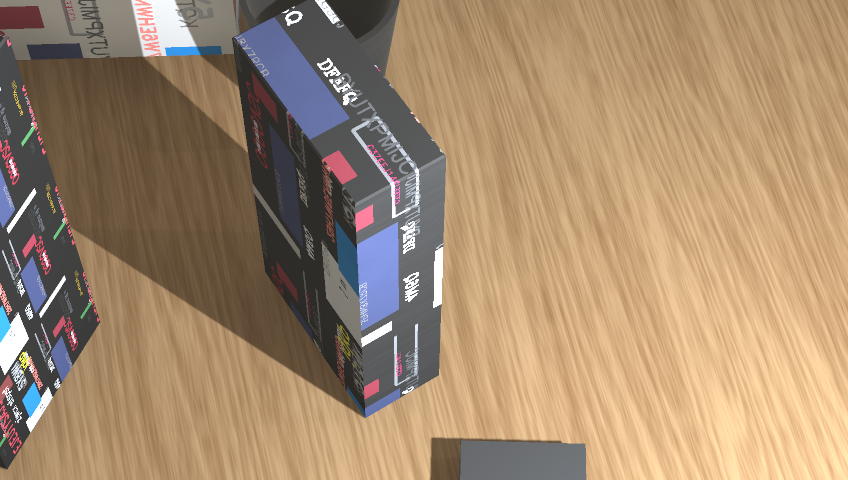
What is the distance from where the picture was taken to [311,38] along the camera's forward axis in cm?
67.8

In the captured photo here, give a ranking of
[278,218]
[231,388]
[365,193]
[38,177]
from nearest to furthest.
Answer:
[365,193], [38,177], [278,218], [231,388]

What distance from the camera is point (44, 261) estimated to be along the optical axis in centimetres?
73.9

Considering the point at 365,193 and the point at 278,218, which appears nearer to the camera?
the point at 365,193

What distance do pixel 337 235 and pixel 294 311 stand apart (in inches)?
5.63

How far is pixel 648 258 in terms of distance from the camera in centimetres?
84.2

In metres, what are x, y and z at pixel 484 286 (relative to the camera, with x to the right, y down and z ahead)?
(0.027, 0.021, 0.835)

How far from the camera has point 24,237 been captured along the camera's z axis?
2.336 feet

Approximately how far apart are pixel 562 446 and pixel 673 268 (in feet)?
0.366

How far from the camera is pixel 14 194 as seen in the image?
0.689 m

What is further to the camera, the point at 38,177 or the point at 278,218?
the point at 278,218

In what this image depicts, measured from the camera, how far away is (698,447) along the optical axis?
0.797 metres

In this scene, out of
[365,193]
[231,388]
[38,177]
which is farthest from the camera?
[231,388]

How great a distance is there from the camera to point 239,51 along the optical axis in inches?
26.72

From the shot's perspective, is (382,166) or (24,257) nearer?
(382,166)

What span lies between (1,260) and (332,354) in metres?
0.160

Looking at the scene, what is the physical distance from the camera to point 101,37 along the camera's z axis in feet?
2.884

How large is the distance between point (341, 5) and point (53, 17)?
135mm

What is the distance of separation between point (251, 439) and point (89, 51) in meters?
0.217

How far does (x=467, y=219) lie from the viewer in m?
0.852

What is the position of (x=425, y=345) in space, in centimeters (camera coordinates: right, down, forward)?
(0.1, 4.4, 77.7)

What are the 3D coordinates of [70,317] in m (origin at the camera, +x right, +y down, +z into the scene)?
(-0.151, 0.033, 0.788)

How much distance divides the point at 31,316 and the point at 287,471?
0.128 m
